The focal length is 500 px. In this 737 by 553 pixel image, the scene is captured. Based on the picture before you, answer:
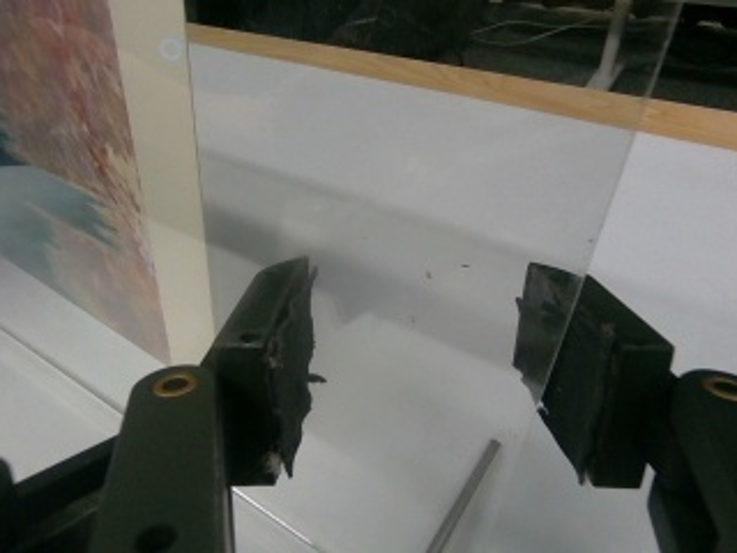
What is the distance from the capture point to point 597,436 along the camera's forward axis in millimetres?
81

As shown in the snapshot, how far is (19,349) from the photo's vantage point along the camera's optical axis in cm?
25.9

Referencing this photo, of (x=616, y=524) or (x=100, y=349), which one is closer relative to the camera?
(x=616, y=524)

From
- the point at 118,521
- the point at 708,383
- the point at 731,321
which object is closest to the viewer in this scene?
the point at 118,521

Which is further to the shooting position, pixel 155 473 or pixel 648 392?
pixel 648 392

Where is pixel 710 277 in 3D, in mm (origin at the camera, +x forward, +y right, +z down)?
(249, 171, 1)

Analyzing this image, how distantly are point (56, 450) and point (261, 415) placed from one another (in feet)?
0.622

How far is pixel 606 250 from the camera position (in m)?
0.267

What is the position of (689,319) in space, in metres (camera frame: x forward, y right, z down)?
(0.234, 0.151, 0.020)

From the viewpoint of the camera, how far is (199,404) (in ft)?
0.224

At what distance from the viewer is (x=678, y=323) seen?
0.233m

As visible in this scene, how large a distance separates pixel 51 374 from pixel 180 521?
0.785 feet

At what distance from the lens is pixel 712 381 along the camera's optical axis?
0.073m

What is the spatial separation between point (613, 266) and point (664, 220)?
50mm

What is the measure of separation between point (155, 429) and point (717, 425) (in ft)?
0.240

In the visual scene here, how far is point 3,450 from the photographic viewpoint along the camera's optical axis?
0.220 meters

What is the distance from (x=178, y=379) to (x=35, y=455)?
7.72 inches

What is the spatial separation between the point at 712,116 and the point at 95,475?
438 mm

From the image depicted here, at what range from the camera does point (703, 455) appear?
0.207 ft

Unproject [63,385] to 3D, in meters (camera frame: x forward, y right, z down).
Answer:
(0.240, -0.148, 0.053)

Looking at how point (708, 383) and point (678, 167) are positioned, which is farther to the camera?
point (678, 167)

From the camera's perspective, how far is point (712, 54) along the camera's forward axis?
5.302 ft

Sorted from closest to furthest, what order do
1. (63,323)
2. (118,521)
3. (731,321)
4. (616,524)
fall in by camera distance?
(118,521) → (616,524) → (731,321) → (63,323)
